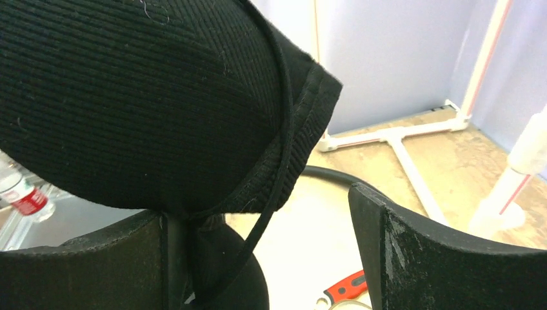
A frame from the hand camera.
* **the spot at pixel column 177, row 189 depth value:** 101 millimeters
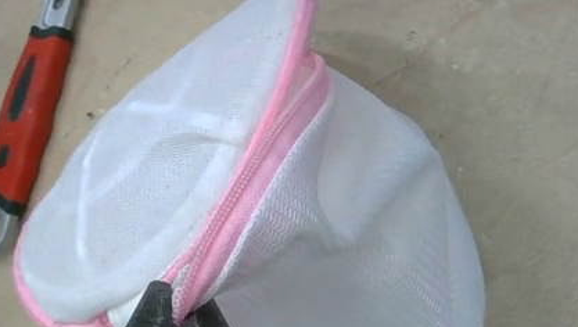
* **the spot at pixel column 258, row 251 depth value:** 147 millimeters
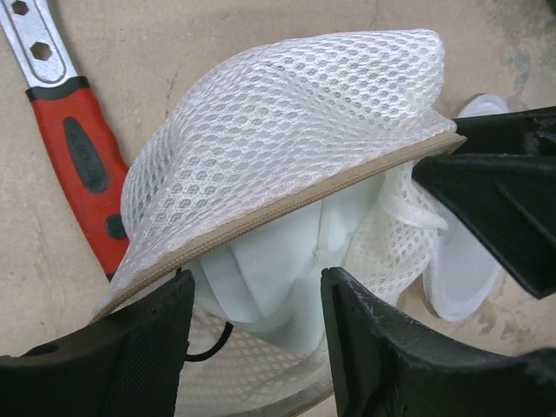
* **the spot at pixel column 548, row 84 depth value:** 325 millimeters
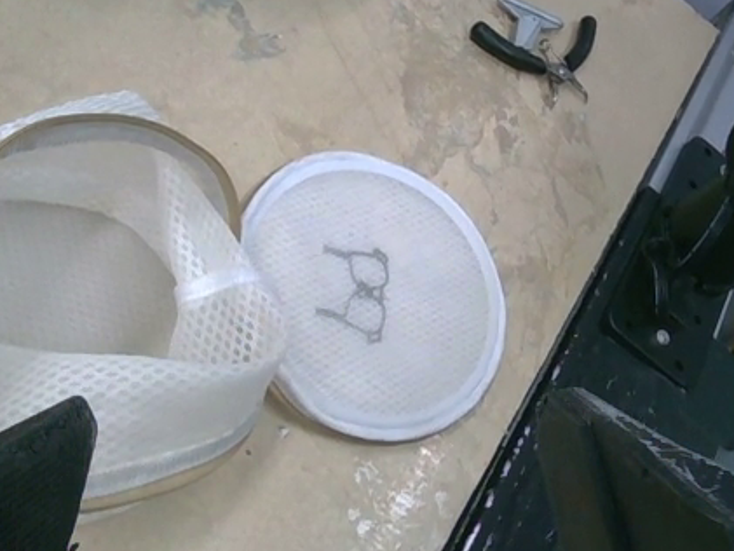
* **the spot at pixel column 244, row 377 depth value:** 287 millimeters
